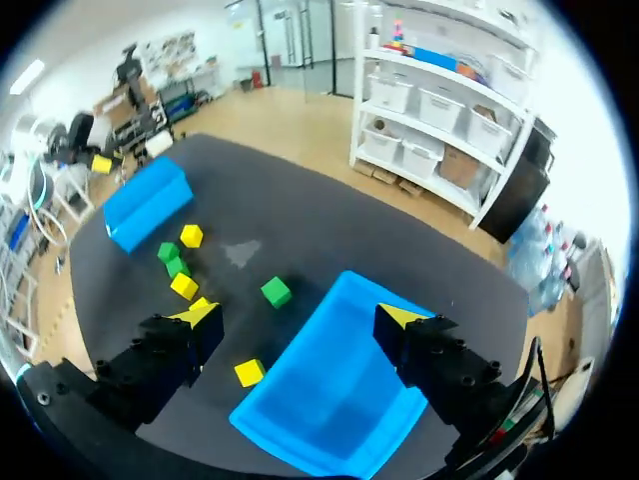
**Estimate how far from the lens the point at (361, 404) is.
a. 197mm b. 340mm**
a. 197mm

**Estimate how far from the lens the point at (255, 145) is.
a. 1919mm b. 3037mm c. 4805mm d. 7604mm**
a. 1919mm

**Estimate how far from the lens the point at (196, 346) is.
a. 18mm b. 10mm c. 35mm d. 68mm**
d. 68mm

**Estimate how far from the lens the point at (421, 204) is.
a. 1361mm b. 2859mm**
a. 1361mm

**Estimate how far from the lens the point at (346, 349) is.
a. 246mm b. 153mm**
a. 246mm

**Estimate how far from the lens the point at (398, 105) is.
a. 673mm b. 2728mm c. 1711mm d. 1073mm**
d. 1073mm

